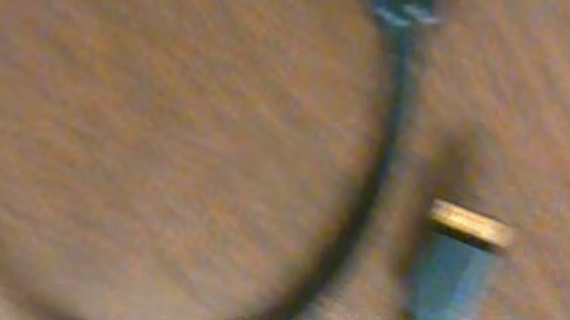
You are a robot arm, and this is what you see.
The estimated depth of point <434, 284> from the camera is 16 cm.
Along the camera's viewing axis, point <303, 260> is 16 cm out.
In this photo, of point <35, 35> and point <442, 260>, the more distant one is point <442, 260>.
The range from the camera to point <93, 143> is 14 cm.
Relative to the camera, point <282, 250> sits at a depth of 16 cm.
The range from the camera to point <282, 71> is 15 cm.
